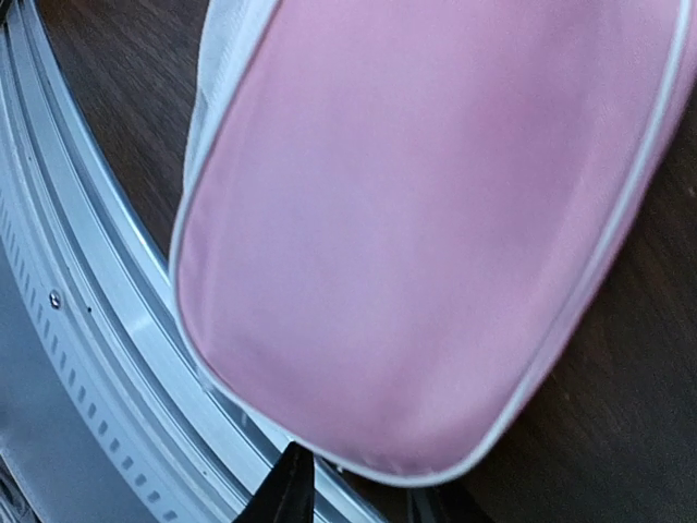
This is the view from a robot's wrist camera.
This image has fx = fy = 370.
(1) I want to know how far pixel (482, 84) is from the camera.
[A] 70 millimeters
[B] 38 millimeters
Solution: [A]
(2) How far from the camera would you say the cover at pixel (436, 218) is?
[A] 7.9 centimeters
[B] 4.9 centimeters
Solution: [A]
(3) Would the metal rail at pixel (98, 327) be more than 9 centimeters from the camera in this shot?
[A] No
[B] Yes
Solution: [B]
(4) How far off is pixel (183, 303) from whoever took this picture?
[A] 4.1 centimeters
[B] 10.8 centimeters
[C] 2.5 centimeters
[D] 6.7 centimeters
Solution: [B]
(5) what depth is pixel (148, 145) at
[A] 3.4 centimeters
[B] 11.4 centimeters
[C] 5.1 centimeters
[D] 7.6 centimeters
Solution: [B]
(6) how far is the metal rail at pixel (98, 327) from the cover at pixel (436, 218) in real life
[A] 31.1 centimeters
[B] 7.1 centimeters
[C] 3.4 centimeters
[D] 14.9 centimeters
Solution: [D]
